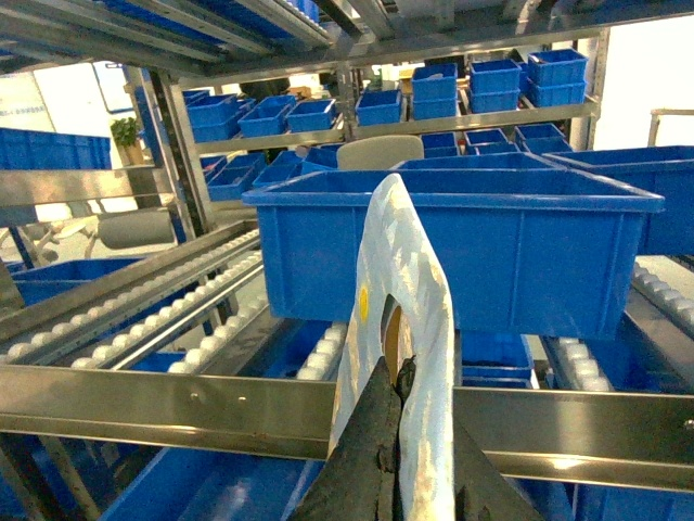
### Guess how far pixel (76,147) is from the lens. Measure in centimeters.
117.0 centimeters

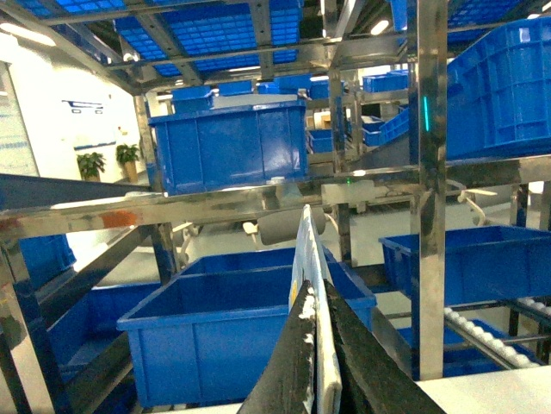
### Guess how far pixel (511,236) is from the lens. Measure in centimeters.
118.0 centimeters

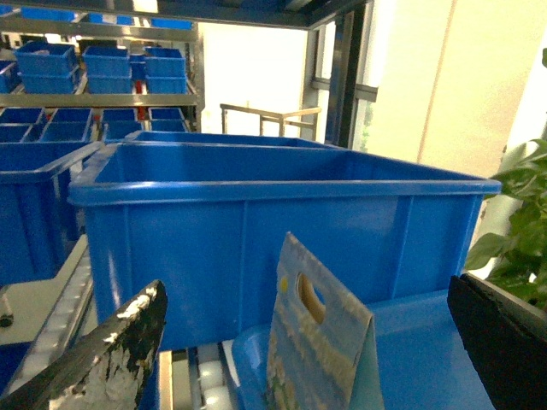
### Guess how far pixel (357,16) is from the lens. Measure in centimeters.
76.7 centimeters

